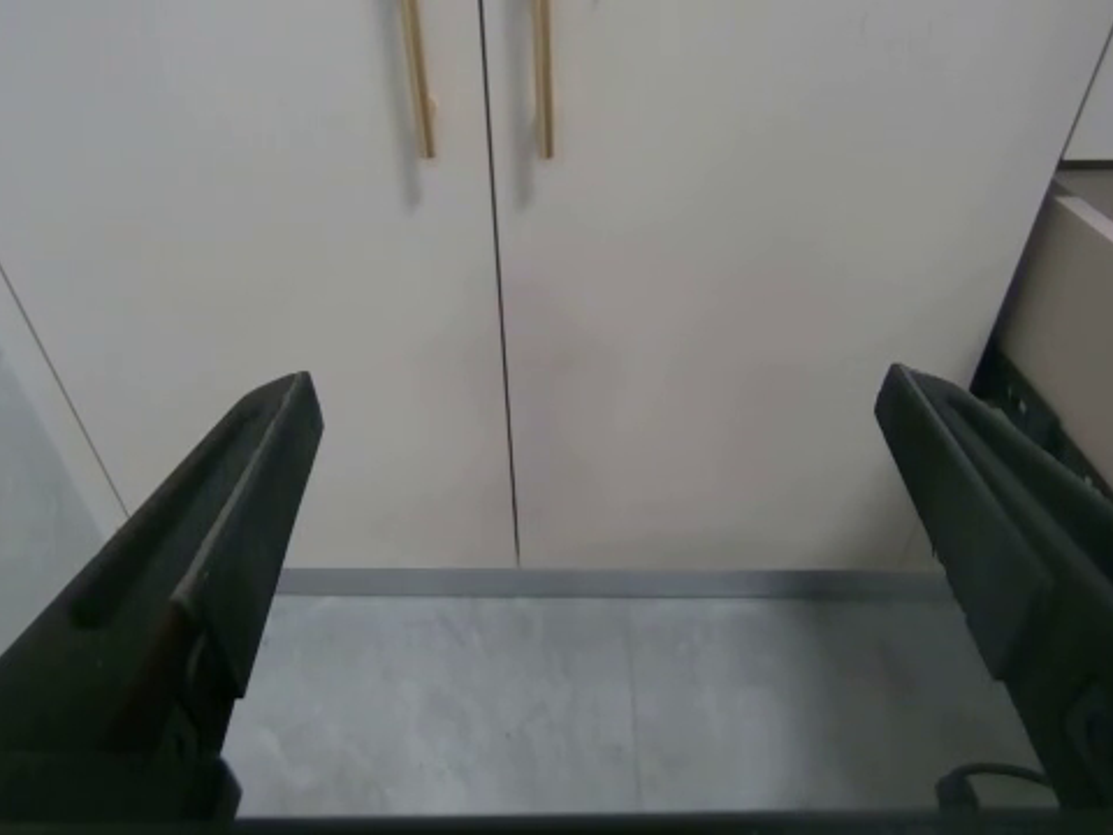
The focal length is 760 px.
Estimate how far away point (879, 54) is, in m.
0.457
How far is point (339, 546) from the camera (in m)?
0.750
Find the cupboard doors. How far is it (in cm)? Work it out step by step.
Pixel: (738, 233)
Edge pixels: (502, 284), (1007, 284)
Size in the image = 1007 - 502 = 505 px
True size ≈ 37.1 cm
Distance = focal length × true size / size in the image = 760 × 37.1 / 505 = 55.8 cm
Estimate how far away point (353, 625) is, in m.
0.852
